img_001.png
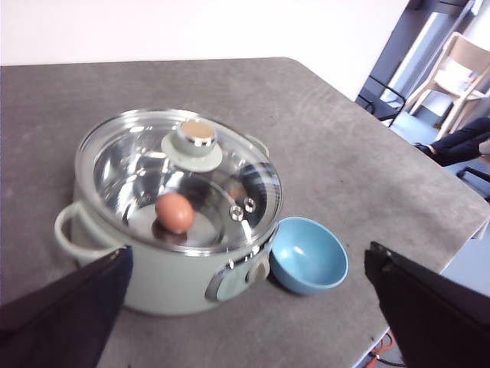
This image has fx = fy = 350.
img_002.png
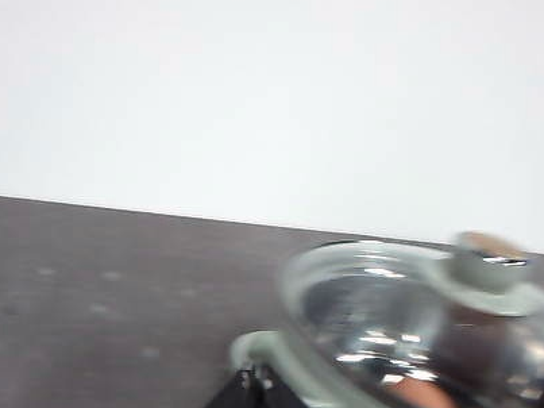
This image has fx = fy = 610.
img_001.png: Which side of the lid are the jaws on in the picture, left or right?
right
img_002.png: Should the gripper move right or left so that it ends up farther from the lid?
left
